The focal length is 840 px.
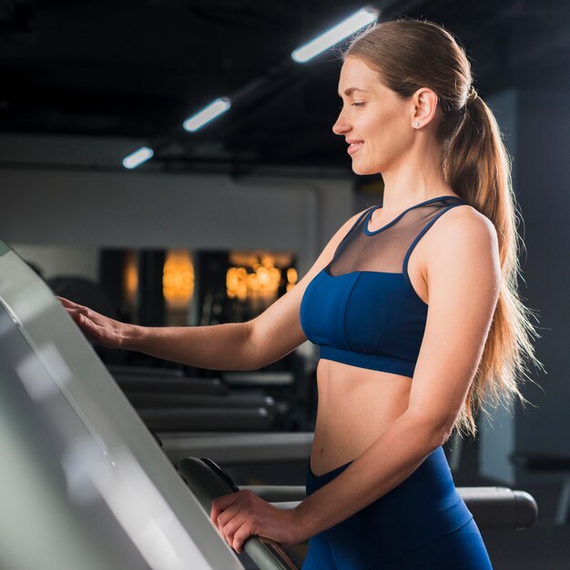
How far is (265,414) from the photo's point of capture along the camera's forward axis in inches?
147

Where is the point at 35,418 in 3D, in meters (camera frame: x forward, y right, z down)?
(0.60, -0.18, 0.10)

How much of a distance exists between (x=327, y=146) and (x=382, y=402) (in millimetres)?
9787

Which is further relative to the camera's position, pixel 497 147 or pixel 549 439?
pixel 549 439

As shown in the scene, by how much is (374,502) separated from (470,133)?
50 centimetres

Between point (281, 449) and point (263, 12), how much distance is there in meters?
3.94

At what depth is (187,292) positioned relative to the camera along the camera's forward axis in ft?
34.1

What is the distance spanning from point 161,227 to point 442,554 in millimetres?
9536

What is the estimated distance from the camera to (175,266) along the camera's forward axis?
10.4 meters

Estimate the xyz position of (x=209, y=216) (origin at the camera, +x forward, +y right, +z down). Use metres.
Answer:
(10.62, -0.95, -0.87)

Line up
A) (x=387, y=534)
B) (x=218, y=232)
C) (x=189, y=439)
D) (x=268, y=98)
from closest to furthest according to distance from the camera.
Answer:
(x=387, y=534), (x=189, y=439), (x=268, y=98), (x=218, y=232)

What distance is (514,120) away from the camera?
6.39 meters

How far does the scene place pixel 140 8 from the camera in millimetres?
6562

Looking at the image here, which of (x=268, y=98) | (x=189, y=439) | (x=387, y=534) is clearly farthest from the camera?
(x=268, y=98)

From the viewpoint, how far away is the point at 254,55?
7652mm

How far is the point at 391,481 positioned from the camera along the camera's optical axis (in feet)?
2.89

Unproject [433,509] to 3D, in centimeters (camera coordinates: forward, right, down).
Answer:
(103, 18, 28)

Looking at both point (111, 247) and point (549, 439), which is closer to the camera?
point (549, 439)

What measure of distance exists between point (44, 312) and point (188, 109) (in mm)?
9242

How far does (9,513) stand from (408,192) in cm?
66

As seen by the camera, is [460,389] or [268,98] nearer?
[460,389]

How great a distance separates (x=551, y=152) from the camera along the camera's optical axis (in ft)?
20.8

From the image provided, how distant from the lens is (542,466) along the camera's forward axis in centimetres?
338
